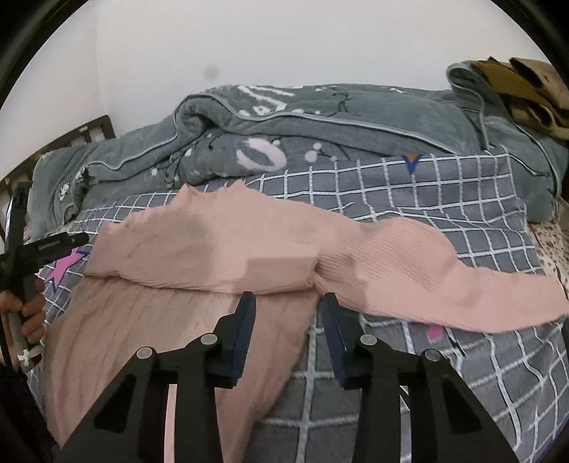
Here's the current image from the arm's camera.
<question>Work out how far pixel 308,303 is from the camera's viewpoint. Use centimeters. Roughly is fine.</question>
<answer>19 centimeters</answer>
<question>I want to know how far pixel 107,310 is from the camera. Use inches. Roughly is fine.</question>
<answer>7 inches</answer>
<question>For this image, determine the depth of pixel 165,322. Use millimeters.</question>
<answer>177 millimeters</answer>
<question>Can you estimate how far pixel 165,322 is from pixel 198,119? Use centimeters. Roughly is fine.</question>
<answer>42 centimeters</answer>
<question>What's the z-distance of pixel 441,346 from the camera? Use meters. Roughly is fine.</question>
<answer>0.13 meters</answer>
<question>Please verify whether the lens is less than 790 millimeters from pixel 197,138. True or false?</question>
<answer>true</answer>
